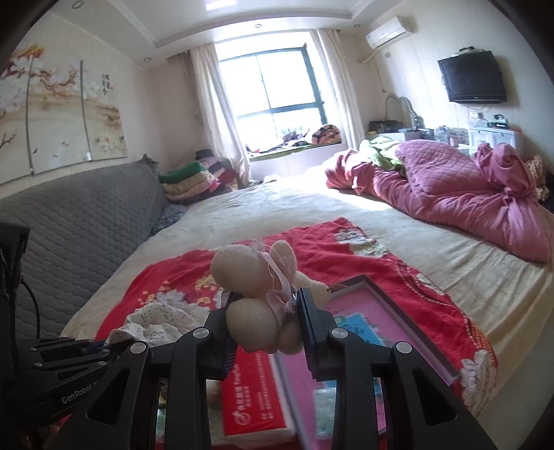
<question>The surface at 256,283: less than 0.043 m from camera?</question>
<answer>nope</answer>
<question>Say the depth of the surface at 340,100. Report lengths in meters. Tell me briefly.</question>
<answer>The z-distance from the camera to the surface at 340,100 is 2.45 m.</answer>
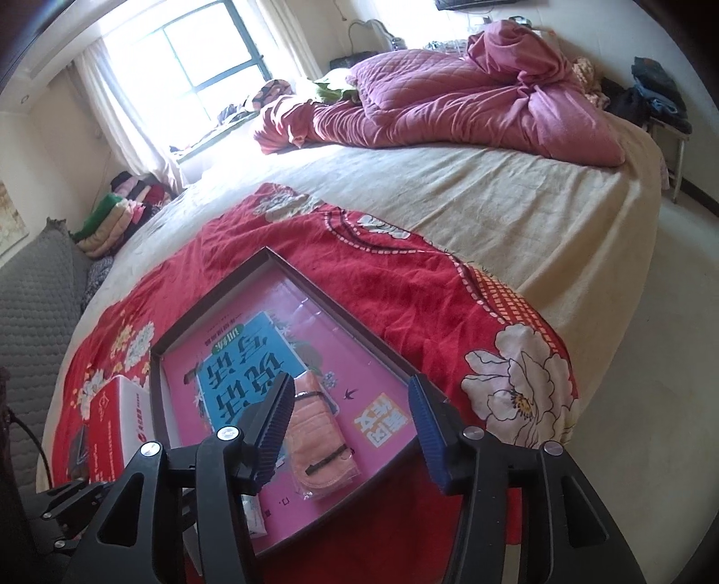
<question>The surface at 566,327: less than 0.4 m from camera?</question>
<answer>yep</answer>
<question>Say the depth of the surface at 269,290. Report lengths in meters. Tell me briefly.</question>
<answer>The z-distance from the camera to the surface at 269,290 is 0.33 m.</answer>
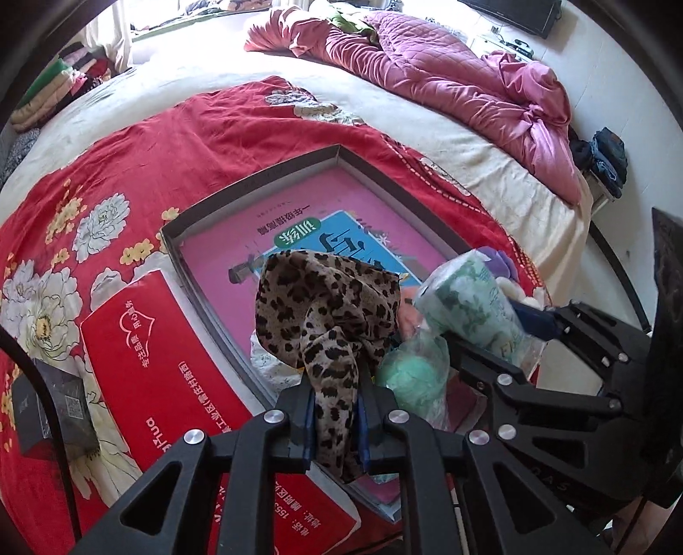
<question>The surface at 342,80: less than 0.4 m from camera?</question>
<answer>nope</answer>
<question>Say the depth of the surface at 232,302. Report lengths in meters. Tell me briefly.</question>
<answer>The z-distance from the camera to the surface at 232,302 is 0.20 m.</answer>
